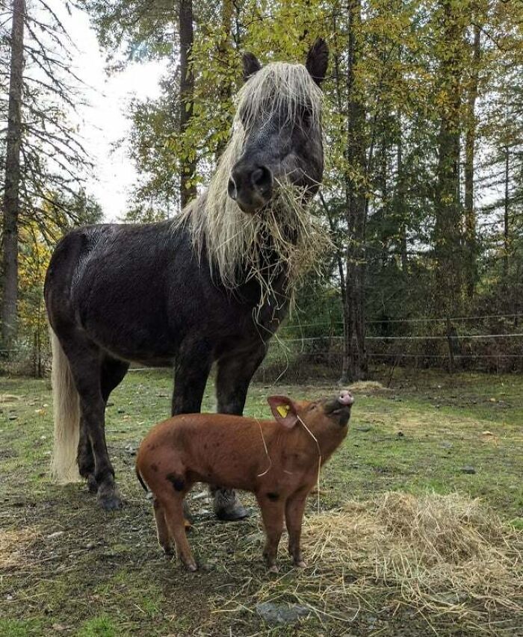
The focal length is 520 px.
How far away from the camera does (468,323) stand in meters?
11.8

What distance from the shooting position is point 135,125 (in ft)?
47.6

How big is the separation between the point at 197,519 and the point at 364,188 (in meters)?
8.87

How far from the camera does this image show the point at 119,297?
330cm

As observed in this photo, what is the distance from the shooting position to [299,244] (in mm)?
2801

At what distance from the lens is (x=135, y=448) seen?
521 cm

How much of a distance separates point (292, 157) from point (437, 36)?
9915mm

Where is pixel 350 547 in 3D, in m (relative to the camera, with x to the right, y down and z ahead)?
(0.46, 1.18, 2.68)

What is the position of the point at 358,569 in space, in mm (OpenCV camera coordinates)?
(459, 1192, 2471)

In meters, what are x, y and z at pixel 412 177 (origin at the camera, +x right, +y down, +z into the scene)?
(3.60, -3.38, 12.45)

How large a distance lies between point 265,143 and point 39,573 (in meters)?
2.39

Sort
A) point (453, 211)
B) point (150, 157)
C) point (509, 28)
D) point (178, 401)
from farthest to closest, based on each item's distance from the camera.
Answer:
1. point (150, 157)
2. point (453, 211)
3. point (509, 28)
4. point (178, 401)

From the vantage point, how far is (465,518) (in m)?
2.83

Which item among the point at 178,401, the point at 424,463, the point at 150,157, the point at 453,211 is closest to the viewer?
the point at 178,401

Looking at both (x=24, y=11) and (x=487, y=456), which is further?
(x=24, y=11)

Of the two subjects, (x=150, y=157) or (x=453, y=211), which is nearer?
(x=453, y=211)

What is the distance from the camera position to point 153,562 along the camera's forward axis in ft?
8.53

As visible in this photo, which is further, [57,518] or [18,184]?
[18,184]

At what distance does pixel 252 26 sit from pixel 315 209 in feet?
18.0

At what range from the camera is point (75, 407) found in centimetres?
410

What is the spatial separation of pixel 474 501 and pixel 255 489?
56.6 inches

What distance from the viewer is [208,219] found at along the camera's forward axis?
300 cm

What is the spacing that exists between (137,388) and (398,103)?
25.3 ft
